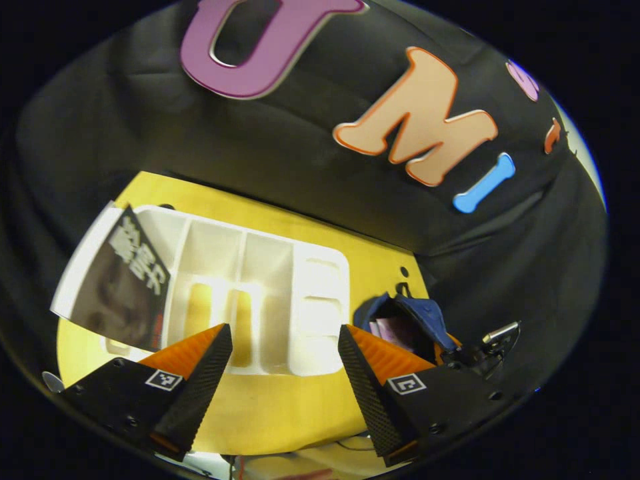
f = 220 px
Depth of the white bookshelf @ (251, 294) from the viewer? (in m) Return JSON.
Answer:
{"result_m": 0.418}
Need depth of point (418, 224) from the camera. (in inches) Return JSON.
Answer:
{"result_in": 25.9}
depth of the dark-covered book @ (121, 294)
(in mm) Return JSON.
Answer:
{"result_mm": 154}
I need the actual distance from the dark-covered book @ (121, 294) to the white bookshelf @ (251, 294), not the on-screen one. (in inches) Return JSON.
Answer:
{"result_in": 11.1}
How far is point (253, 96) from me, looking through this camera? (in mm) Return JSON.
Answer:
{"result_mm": 262}
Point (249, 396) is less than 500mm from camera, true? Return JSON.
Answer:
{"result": true}
